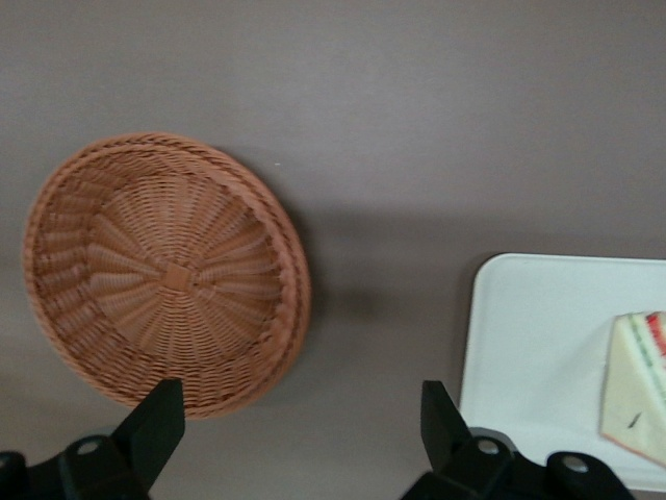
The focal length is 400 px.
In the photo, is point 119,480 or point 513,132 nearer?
point 119,480

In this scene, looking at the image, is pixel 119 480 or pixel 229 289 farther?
pixel 229 289

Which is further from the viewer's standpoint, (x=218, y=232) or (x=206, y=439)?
(x=206, y=439)

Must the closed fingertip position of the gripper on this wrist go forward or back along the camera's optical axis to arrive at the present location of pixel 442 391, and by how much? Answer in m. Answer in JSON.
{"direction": "back", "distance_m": 0.028}

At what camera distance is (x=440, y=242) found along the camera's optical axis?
41.5 cm

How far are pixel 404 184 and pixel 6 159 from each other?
0.426m

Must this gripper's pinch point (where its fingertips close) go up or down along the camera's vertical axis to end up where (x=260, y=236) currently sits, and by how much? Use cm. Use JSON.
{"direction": "up", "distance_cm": 7.1}

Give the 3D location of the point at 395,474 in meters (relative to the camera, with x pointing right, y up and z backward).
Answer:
(0.073, -0.265, -0.487)

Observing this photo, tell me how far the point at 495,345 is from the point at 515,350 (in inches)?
0.87

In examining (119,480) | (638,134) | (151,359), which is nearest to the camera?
(119,480)

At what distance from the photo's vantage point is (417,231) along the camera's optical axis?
414 millimetres

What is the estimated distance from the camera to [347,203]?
0.414m

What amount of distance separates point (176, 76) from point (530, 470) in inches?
16.92

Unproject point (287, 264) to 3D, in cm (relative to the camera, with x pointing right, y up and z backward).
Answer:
(-4.4, -0.8, -37.3)

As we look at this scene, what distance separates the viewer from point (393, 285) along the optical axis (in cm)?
43.0

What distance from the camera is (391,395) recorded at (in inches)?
18.18

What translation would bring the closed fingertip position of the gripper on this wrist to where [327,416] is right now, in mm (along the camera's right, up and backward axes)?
(2, -137, -312)

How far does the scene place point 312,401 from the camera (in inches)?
18.59

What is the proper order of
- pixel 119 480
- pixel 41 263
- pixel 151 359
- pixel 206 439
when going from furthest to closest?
1. pixel 206 439
2. pixel 151 359
3. pixel 41 263
4. pixel 119 480

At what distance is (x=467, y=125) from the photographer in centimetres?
38.6

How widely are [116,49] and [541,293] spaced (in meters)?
0.494

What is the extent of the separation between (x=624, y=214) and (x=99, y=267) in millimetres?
548

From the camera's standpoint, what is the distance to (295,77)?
38.9 cm

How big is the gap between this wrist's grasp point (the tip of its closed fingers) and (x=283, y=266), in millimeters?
229

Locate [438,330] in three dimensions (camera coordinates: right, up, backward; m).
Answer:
(0.112, -0.082, -0.438)

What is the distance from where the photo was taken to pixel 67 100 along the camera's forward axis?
1.355 ft

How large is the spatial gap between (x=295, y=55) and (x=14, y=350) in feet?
1.581
